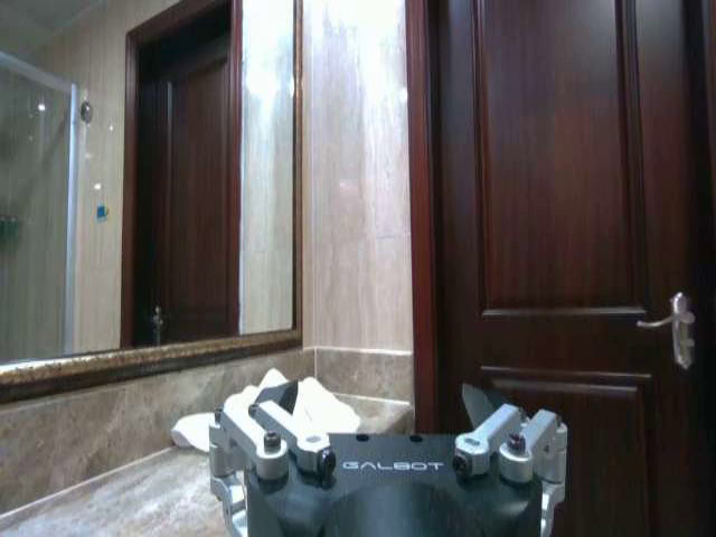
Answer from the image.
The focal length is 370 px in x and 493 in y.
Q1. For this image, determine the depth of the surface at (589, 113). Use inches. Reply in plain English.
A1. Looking through the camera, the surface at (589, 113) is about 39.4 inches away.

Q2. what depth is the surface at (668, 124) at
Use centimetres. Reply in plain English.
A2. Relative to the camera, the surface at (668, 124) sits at a depth of 91.1 centimetres.

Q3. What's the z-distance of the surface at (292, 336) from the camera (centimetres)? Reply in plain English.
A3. From the lens, the surface at (292, 336) is about 113.1 centimetres away.

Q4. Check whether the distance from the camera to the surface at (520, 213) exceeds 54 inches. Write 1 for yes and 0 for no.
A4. 0

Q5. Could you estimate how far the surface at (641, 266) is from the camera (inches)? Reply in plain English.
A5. Along the camera's viewing axis, the surface at (641, 266) is 36.3 inches out.

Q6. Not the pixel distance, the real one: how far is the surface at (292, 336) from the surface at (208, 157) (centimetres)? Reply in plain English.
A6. The Euclidean distance from the surface at (292, 336) to the surface at (208, 157) measures 88.8 centimetres.

